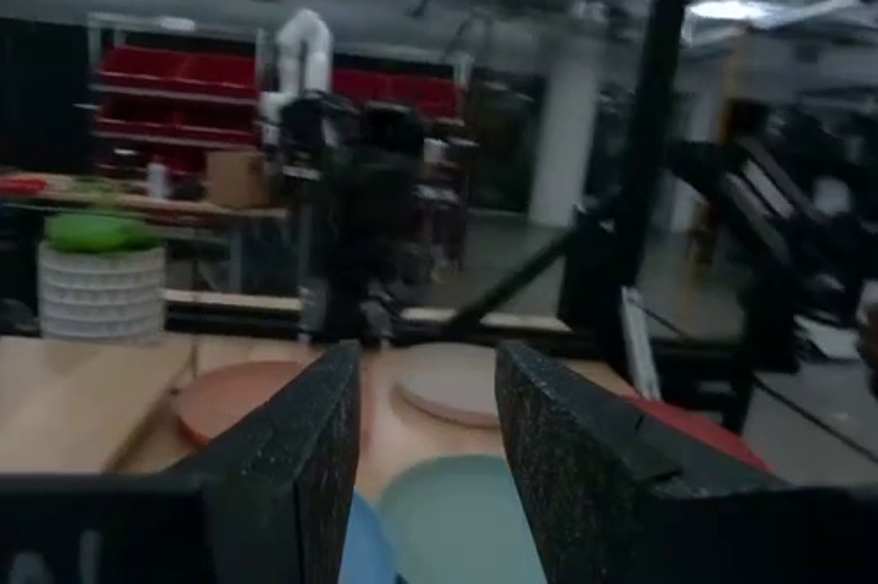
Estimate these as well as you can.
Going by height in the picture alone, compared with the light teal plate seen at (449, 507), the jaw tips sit higher.
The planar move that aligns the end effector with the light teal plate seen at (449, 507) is 37mm to the right and 261mm down.
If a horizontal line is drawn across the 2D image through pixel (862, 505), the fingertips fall above it.
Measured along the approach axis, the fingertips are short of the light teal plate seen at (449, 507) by 252mm.
